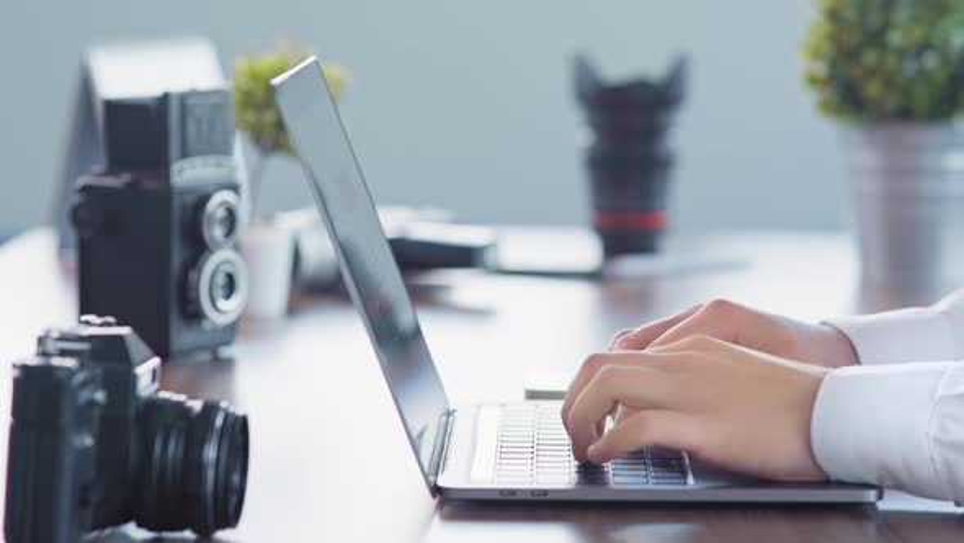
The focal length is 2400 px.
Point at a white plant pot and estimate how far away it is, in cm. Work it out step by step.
Location: (268, 269)
Edges: (267, 224), (268, 318)
Apparent span = sqrt((268 - 267)^2 + (318 - 224)^2) = 94 px
Physical span ≈ 7.1 cm
Distance = focal length * physical span / apparent span = 2400 * 7.1 / 94 = 181.3 cm
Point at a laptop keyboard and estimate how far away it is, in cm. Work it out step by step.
Location: (556, 462)
Edges: (499, 440), (691, 480)
Apparent span = sqrt((691 - 499)^2 + (480 - 440)^2) = 196 px
Physical span ≈ 10.5 cm
Distance = focal length * physical span / apparent span = 2400 * 10.5 / 196 = 128.6 cm
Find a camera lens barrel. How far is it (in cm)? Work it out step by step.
Location: (190, 465)
Edges: (188, 529), (193, 399)
Apparent span = sqrt((193 - 188)^2 + (529 - 399)^2) = 130 px
Physical span ≈ 6.2 cm
Distance = focal length * physical span / apparent span = 2400 * 6.2 / 130 = 114.5 cm
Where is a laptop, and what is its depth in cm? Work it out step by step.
Location: (419, 386)
Edges: (272, 82), (874, 499)
Apparent span = sqrt((874 - 272)^2 + (499 - 82)^2) = 732 px
Physical span ≈ 38.6 cm
Distance = focal length * physical span / apparent span = 2400 * 38.6 / 732 = 126.6 cm
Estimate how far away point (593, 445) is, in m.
1.25
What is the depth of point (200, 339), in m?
1.62
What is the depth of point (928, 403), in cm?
126.2
